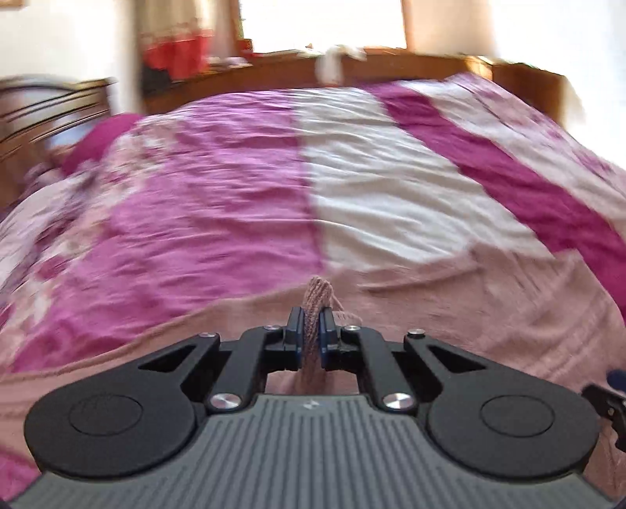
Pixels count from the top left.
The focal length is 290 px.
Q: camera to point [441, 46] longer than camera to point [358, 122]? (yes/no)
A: yes
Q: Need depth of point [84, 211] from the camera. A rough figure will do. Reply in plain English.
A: It's roughly 55 centimetres from the lens.
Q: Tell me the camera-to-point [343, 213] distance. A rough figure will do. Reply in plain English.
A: Roughly 40 centimetres from the viewpoint.
